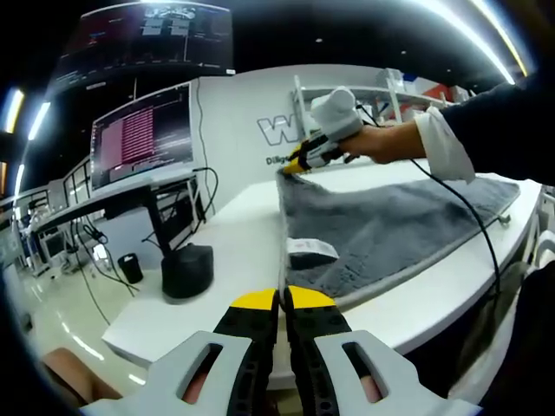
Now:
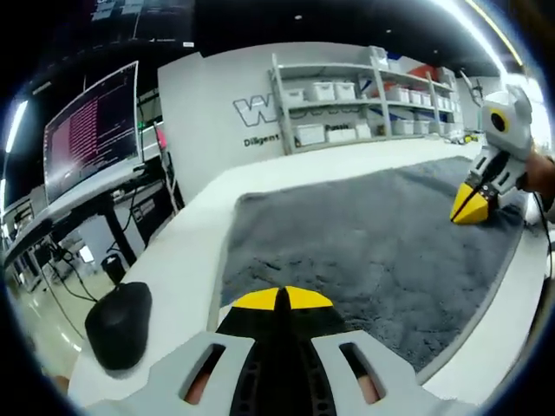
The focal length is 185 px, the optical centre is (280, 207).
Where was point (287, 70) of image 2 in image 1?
[309, 92]
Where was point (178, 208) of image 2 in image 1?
[198, 218]
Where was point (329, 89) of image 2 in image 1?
hidden
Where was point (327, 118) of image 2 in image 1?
hidden
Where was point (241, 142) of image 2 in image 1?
[263, 160]
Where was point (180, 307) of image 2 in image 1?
[241, 259]
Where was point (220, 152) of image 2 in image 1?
[243, 168]
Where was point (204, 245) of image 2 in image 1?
[250, 229]
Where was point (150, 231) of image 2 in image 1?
[169, 237]
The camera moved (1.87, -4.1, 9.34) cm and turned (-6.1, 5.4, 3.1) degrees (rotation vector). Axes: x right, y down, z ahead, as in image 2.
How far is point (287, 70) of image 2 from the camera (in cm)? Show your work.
In image 1: (309, 92)
Lens distortion: too large to triangulate
Depth by eye ≈ 193.2 cm
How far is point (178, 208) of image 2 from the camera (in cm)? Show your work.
In image 1: (198, 218)
Lens distortion: too large to triangulate
Depth by eye ≈ 242.2 cm
